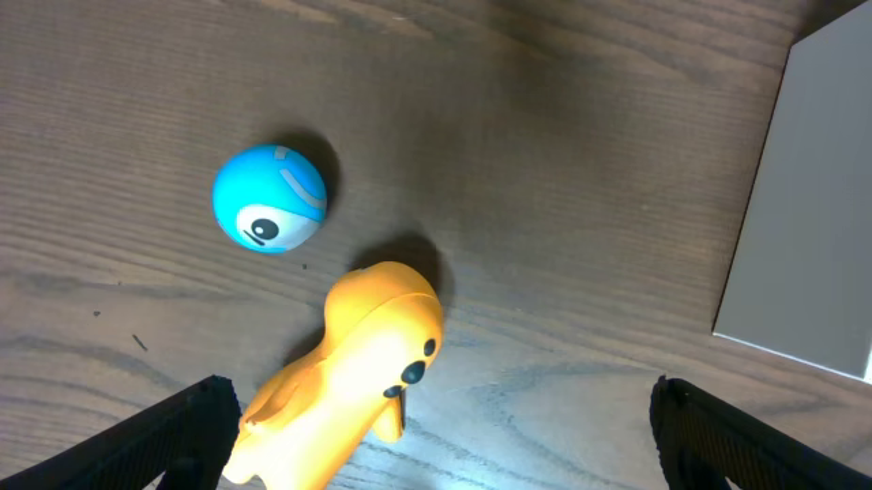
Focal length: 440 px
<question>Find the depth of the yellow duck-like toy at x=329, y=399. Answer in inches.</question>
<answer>About 8.3 in</answer>
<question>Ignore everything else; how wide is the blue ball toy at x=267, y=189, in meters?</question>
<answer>About 0.055 m</answer>
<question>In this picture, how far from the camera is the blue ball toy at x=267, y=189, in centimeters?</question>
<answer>About 21.9 cm</answer>
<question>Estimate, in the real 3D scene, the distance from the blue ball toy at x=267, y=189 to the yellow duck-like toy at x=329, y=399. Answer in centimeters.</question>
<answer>About 10.7 cm</answer>
